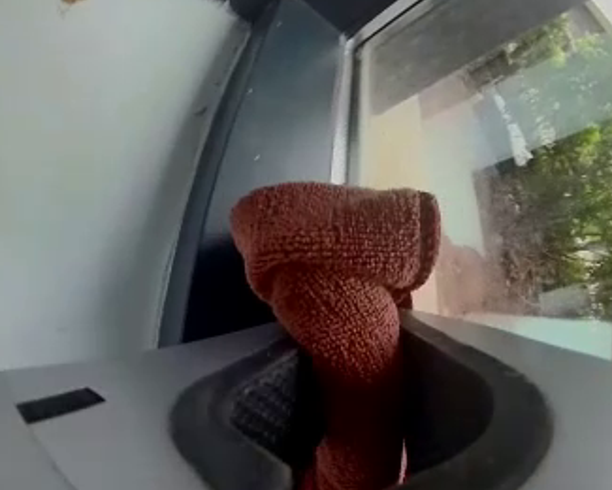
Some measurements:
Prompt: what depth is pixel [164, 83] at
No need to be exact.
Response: about 17cm

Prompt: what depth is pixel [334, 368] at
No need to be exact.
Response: about 9cm

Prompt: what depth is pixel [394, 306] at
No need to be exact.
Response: about 9cm

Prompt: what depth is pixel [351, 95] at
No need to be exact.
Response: about 20cm

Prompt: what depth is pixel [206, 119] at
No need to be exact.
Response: about 18cm

